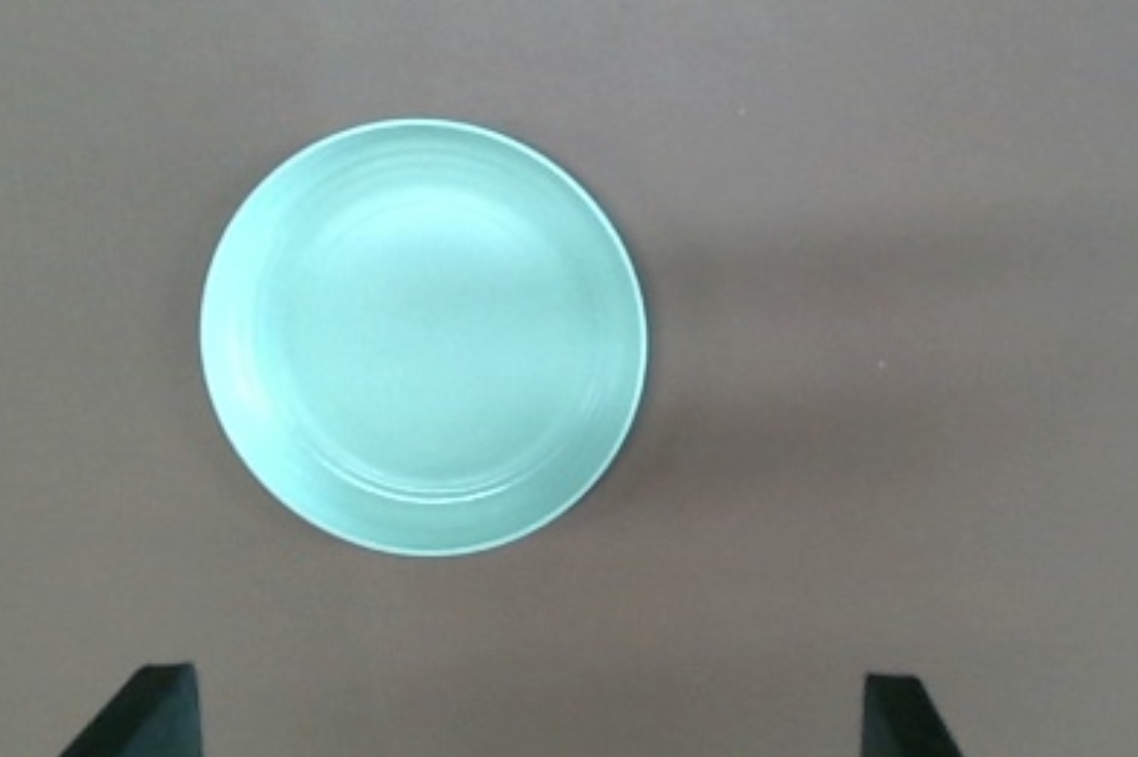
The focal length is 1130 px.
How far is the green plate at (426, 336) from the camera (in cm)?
50.6
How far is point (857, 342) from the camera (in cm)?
52.2
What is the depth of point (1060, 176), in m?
0.508
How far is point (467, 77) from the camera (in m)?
0.506
